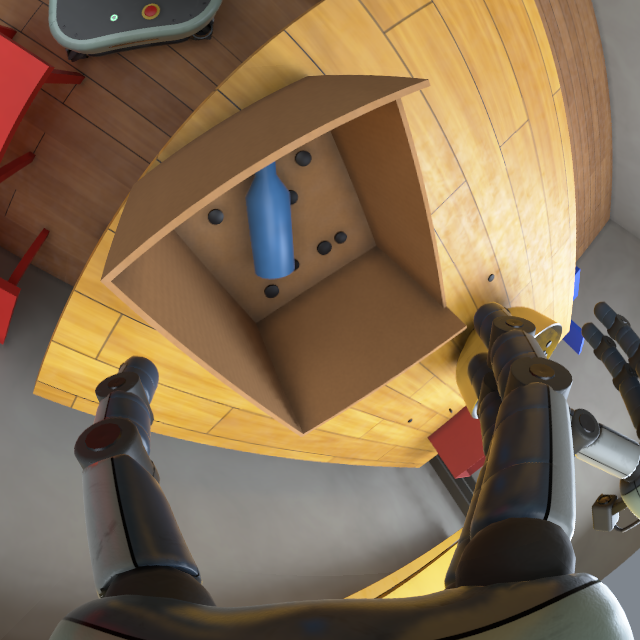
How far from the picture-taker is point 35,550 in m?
0.383

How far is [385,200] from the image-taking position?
0.447 meters

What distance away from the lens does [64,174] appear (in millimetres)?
821

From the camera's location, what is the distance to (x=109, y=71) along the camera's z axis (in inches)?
26.83

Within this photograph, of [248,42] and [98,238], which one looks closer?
[248,42]

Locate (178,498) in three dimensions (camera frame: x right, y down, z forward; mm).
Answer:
(-435, 549, 834)

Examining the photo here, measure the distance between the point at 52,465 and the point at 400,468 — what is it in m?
2.337

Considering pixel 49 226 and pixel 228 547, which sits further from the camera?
pixel 49 226

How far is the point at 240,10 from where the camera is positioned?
28.20 inches

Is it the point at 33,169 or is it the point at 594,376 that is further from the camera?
the point at 594,376

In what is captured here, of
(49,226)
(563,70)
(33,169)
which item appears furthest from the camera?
(563,70)

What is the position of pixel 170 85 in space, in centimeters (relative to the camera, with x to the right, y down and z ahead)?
(-50.0, -78.4, 81.0)

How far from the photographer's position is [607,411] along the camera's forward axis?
7.083ft

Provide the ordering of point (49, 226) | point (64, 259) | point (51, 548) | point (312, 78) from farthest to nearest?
point (64, 259)
point (49, 226)
point (51, 548)
point (312, 78)

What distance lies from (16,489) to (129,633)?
0.882 metres

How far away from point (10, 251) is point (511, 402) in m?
1.525

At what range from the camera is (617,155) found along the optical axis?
75.64 inches

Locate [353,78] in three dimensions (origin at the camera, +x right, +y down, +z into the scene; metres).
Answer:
(0.035, -0.253, 0.275)

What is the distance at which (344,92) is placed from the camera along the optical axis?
0.246 m

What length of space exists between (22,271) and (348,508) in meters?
1.696

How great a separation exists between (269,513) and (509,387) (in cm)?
124.6

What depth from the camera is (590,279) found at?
2.698 metres

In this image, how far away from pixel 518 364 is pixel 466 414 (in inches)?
67.02
